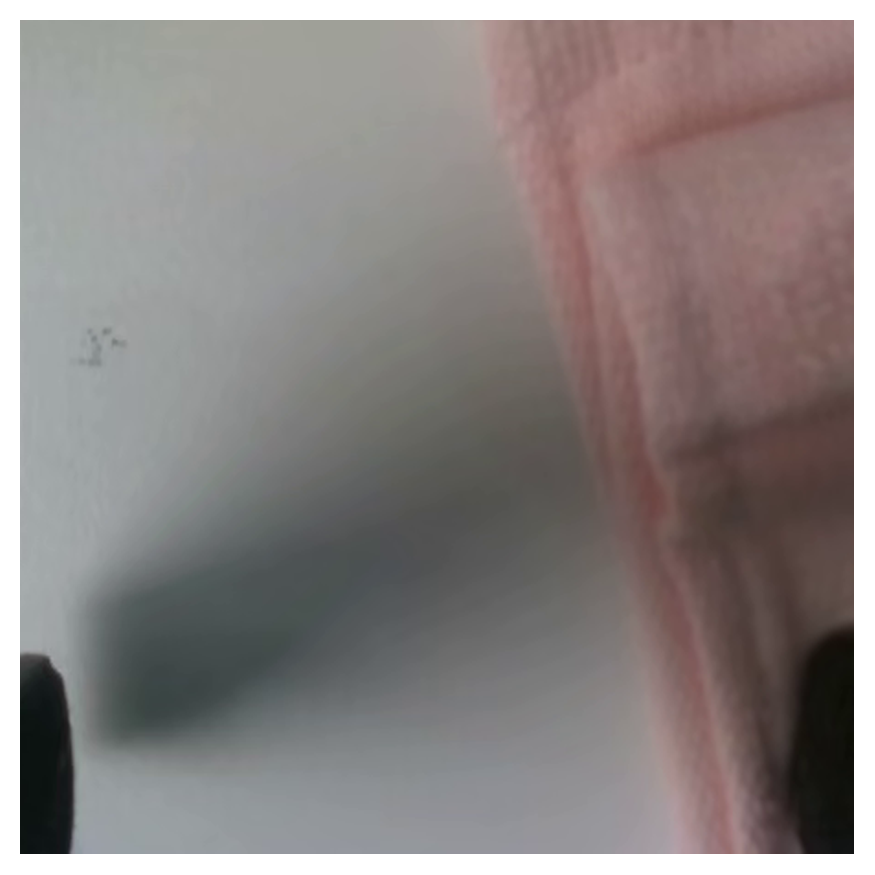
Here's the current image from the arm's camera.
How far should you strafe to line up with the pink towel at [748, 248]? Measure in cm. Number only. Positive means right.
2.8
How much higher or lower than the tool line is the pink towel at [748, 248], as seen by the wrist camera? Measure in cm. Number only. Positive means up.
5.2
